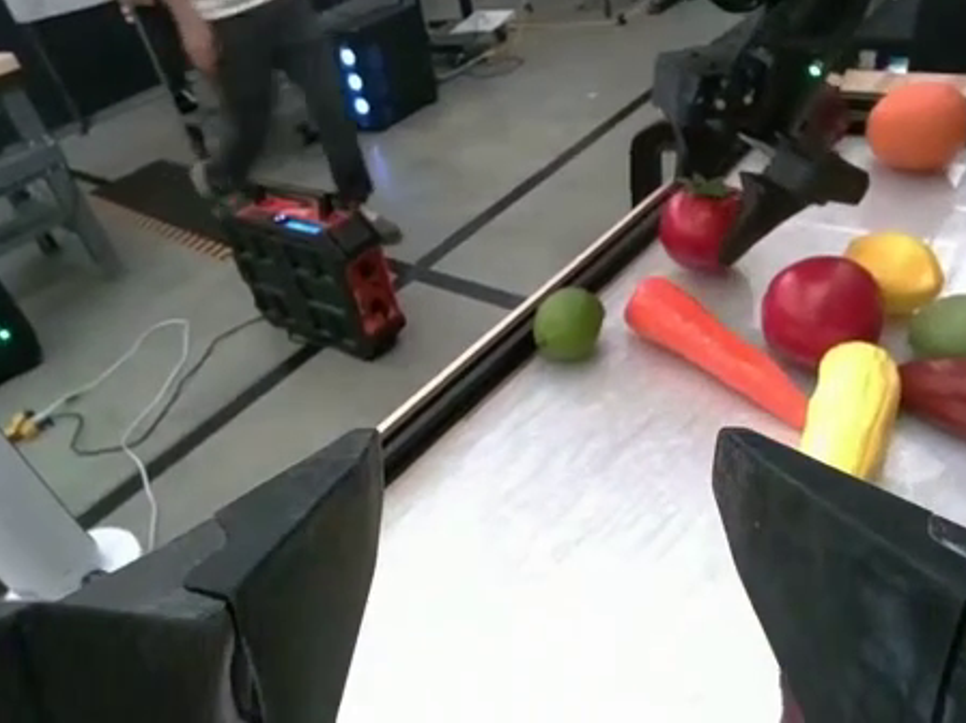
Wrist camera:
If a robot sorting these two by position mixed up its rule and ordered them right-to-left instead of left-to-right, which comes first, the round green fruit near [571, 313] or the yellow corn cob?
The yellow corn cob.
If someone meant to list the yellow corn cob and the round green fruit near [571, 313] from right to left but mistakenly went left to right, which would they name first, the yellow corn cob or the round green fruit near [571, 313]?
The round green fruit.
